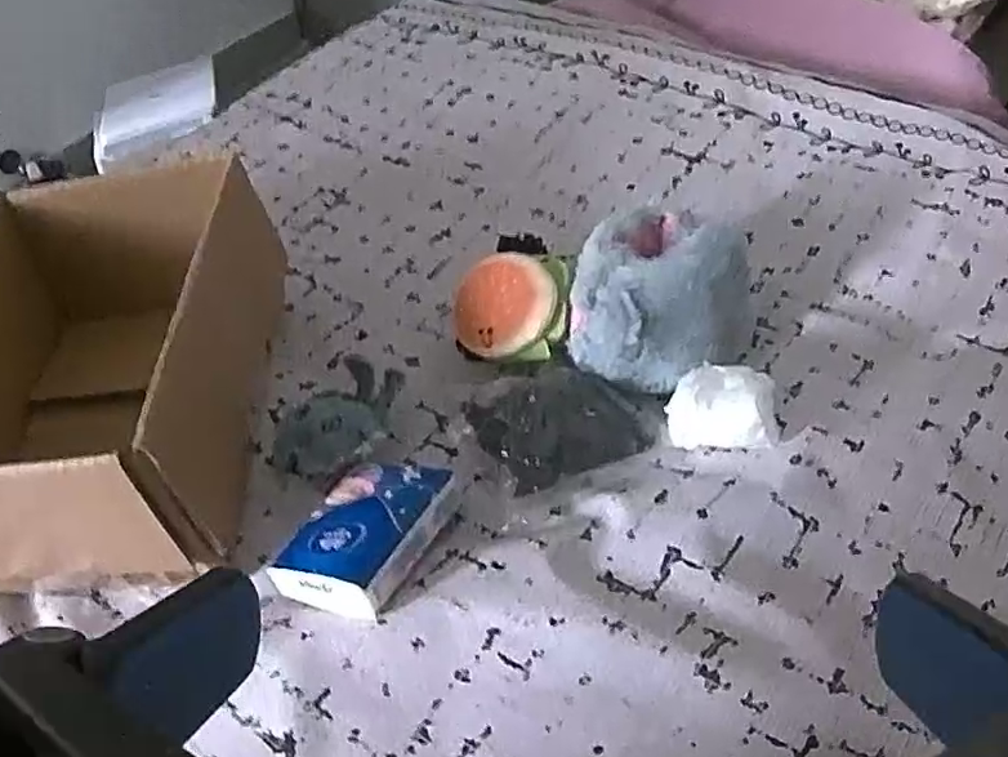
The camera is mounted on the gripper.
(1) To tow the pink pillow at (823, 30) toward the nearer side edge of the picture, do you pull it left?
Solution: no
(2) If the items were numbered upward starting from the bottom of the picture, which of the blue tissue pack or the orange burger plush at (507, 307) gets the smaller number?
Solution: the blue tissue pack
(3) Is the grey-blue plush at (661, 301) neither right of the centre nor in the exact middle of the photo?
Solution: no
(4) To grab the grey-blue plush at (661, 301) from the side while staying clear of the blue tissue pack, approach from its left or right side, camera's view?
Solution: right
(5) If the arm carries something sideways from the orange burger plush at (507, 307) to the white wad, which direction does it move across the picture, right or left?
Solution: right
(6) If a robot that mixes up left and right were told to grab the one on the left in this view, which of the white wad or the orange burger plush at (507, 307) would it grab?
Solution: the white wad
